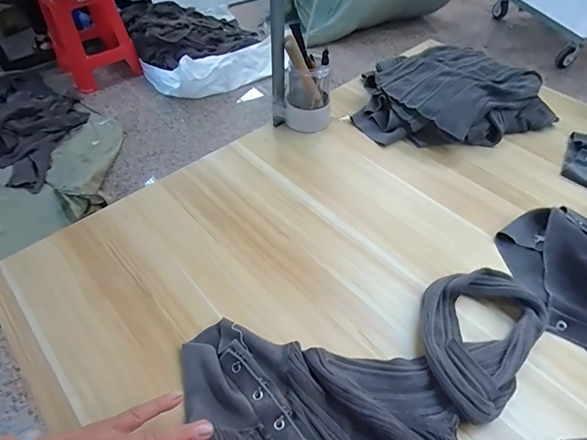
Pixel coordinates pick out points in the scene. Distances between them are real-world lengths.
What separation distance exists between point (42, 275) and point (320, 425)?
1.283 ft

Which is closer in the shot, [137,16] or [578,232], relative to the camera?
[578,232]

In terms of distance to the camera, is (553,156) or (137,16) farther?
(137,16)

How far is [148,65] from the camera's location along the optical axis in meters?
2.078

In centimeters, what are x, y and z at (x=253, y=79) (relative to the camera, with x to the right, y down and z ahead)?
(-22.5, -78.7, 217.8)

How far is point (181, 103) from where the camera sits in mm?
1956

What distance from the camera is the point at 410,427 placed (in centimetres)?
37.9

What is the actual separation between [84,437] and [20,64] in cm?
246.7

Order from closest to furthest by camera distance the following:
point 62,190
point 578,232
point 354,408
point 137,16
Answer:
1. point 354,408
2. point 578,232
3. point 62,190
4. point 137,16

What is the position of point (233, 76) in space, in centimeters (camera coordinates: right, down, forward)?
(-32.3, -77.6, 210.1)

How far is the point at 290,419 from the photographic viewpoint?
1.245 ft

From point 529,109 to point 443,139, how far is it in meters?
0.172

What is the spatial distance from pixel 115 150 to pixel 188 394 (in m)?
1.565

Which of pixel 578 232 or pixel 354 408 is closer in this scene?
pixel 354 408

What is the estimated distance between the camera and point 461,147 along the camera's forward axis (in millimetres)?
674

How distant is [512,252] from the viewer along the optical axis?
525 millimetres

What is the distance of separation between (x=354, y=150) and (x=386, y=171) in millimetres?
71

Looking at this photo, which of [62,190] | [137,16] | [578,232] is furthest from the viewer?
[137,16]

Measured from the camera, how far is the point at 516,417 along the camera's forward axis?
0.384 m

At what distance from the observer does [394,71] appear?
74.9 cm

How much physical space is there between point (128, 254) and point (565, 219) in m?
0.581

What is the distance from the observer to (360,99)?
2.490ft

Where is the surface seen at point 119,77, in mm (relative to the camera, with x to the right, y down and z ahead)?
(-1002, -818, 2229)
